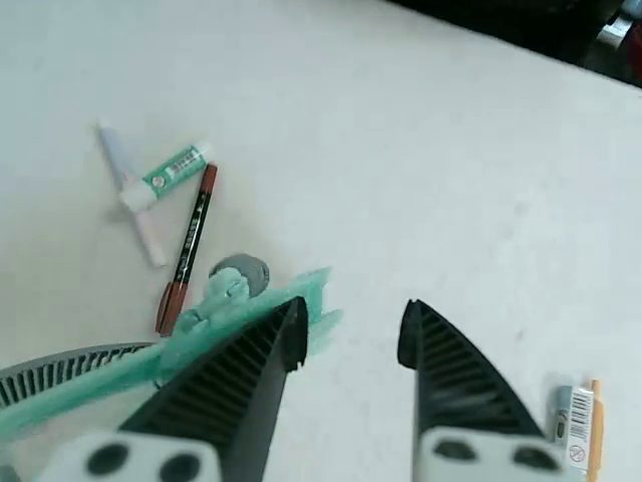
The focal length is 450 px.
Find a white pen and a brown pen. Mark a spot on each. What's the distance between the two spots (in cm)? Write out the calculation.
White pen: pixel (115, 154), depth ≈ 36.1 cm
Brown pen: pixel (192, 246), depth ≈ 34.4 cm
Offset in the image plane ≈ 9.8 cm
Depth offset = 36.1 − 34.4 = 1.7 cm
Distance = √(offset in the image plane² + depth offset²) = √(9.8² + 1.7²) = 9.9 cm
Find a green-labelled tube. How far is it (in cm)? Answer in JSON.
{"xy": [173, 169], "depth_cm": 35.3}
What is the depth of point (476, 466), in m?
0.074
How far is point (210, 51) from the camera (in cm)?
38.5
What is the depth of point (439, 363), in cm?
10.2
